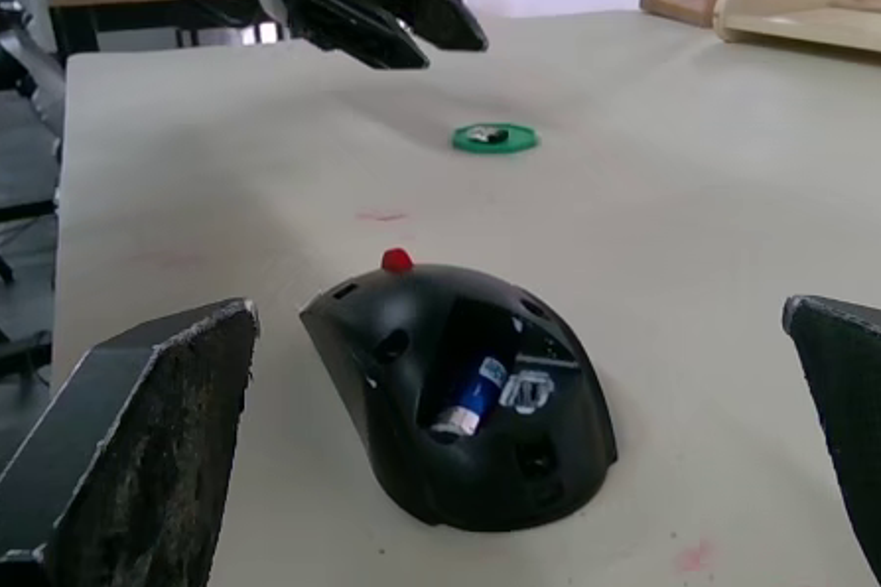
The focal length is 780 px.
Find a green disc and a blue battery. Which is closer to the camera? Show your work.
Green disc: pixel (489, 136), depth ≈ 44.4 cm
Blue battery: pixel (479, 389), depth ≈ 18.3 cm
Compare the depths: 18.3 < 44.4
Closer to the camera: blue battery
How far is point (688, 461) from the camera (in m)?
0.196
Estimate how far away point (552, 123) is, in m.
0.493
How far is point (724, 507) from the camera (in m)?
0.181
